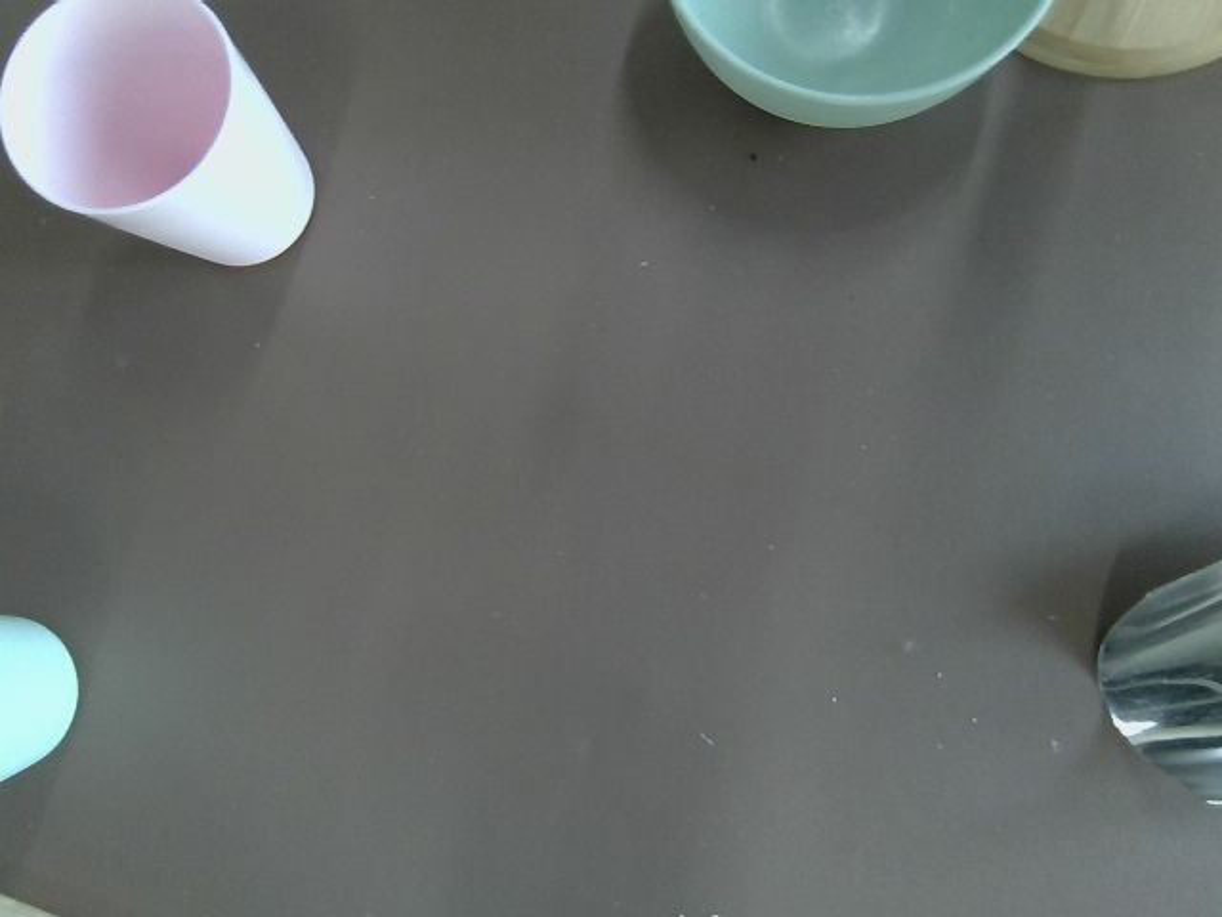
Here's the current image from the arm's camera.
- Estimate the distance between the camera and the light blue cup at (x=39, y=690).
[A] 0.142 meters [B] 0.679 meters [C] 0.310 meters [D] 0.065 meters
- [C]
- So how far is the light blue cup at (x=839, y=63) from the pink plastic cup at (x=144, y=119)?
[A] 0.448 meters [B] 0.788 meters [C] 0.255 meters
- [C]
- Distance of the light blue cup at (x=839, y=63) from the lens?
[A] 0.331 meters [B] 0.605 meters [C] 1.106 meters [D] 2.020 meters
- [A]
